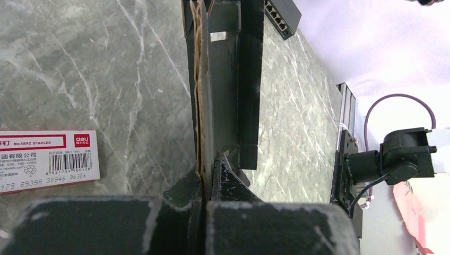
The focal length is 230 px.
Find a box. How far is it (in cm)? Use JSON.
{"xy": [49, 159], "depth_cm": 15.2}
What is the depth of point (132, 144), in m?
0.21
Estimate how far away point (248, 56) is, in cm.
21.8
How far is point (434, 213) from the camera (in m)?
0.86
